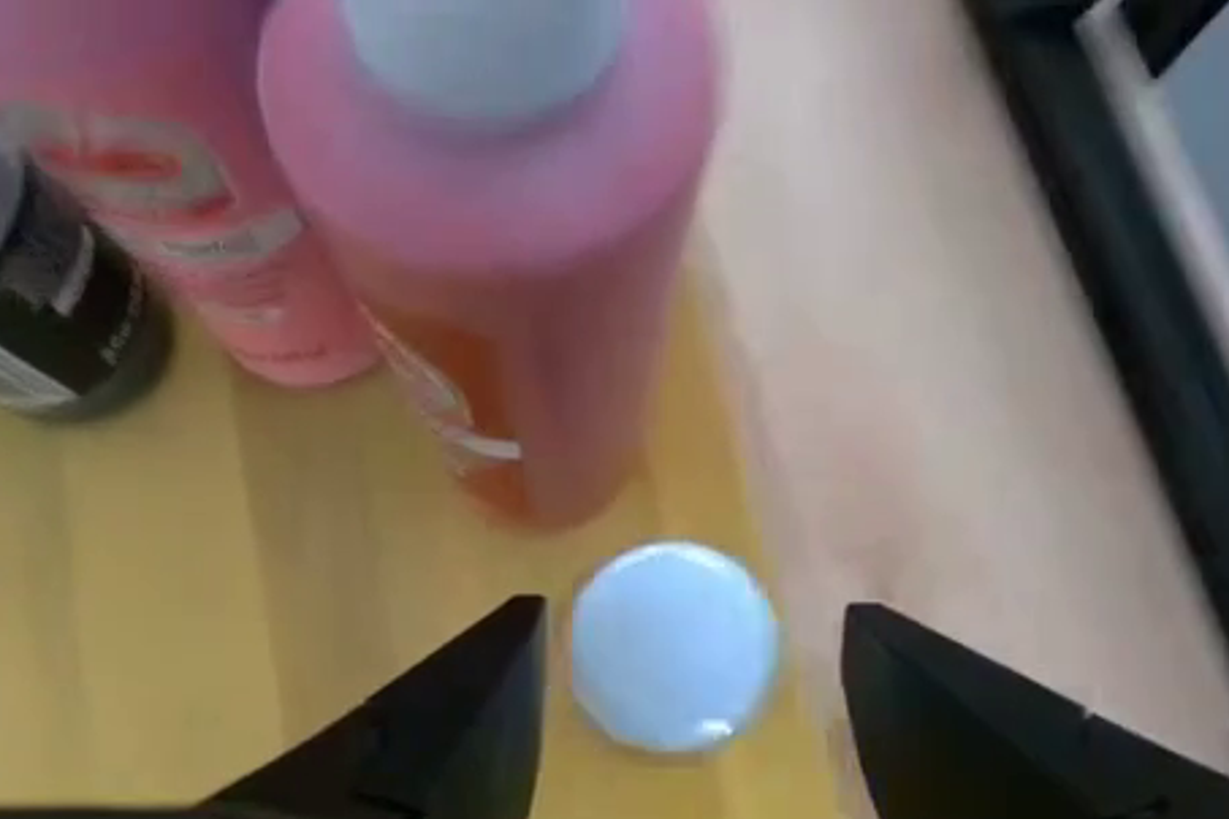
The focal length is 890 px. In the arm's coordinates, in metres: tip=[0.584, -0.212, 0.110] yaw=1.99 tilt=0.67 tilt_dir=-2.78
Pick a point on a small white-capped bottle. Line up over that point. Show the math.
Small white-capped bottle: pixel (674, 644)
Where the gripper would land: (696, 641)
Gap right in the picture ≈ -0.002 m
Gap up in the picture ≈ 0.000 m
Picture right, in the arm's axes = (cos(yaw), sin(yaw)) = (cos(1.99), sin(1.99)) = (-0.407, 0.913)
Picture up, in the arm's axes = (-sin(yaw), cos(yaw)) = (-0.913, -0.407)
Move = gap right · picture right + gap up · picture up = -0.002 · (-0.407, 0.913) + 0.000 · (-0.913, -0.407) = (0.001, -0.002) m
New position = tip + move = (0.584, -0.212) + (0.001, -0.002) = (0.585, -0.214) m
Distance to move = √(0.001² + (-0.002)²) = 0.002 m
Already lined up (within 0.02 m)? 0.002 < 0.02, so yes
